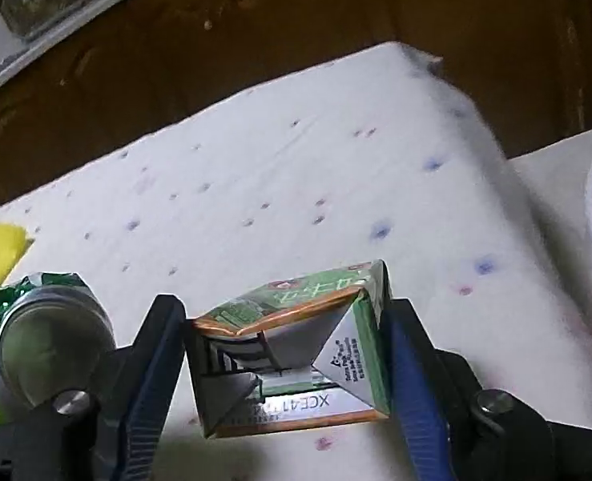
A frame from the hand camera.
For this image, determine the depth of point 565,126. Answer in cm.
78.1 cm.
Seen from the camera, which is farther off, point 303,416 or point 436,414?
Point 303,416.
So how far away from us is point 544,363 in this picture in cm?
20.2 cm.
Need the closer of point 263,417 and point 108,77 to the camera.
Point 263,417.
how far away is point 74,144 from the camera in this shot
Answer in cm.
142.5 cm.
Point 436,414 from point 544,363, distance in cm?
15.8 cm.
